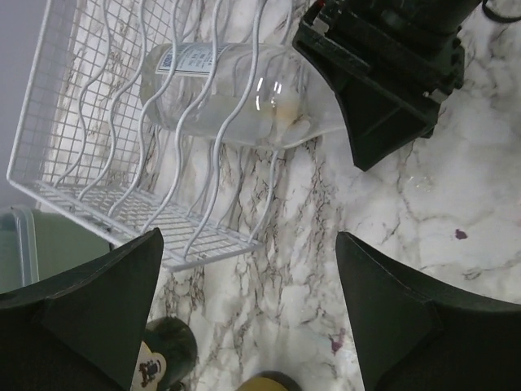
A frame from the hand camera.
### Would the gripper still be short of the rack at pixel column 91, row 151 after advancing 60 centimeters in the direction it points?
No.

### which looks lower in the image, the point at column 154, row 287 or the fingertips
The point at column 154, row 287.

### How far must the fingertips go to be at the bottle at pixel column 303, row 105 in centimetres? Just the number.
21.7

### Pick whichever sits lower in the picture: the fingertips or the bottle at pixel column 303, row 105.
The fingertips.

